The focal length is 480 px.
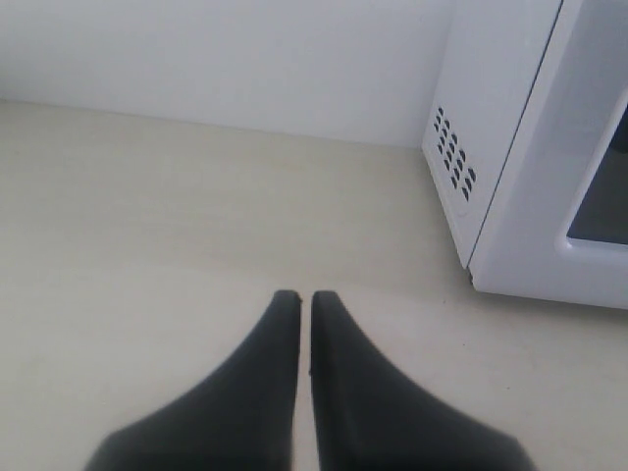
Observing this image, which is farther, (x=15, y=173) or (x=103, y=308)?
(x=15, y=173)

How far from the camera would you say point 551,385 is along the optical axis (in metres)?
0.35

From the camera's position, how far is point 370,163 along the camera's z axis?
2.071 ft

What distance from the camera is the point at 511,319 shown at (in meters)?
0.40

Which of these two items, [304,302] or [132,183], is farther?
[132,183]

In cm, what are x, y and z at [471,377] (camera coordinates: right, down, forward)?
(11.4, 11.7, 34.7)

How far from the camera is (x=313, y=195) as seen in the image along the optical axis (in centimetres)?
54.6

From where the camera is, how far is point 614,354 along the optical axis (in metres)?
0.38

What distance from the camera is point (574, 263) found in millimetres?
366

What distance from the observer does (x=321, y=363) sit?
0.10 metres

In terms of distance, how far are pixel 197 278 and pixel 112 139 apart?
0.30 metres

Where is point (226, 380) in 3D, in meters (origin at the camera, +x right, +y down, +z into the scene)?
(-0.013, 0.026, 0.075)

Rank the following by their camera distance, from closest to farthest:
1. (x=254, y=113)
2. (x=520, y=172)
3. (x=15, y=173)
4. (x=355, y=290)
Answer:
1. (x=520, y=172)
2. (x=355, y=290)
3. (x=15, y=173)
4. (x=254, y=113)

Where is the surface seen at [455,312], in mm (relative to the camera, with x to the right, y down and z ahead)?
(119, 82, 400)

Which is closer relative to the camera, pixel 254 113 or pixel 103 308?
pixel 103 308

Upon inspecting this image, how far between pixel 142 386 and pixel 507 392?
0.25m

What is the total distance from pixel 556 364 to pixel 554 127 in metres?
0.18

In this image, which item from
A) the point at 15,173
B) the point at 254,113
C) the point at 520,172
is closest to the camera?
the point at 520,172

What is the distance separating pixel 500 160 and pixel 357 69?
0.949 feet

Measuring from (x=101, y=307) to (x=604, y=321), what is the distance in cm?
41.0

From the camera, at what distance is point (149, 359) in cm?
33.6

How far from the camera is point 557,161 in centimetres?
32.5

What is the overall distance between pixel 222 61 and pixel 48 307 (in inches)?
14.58
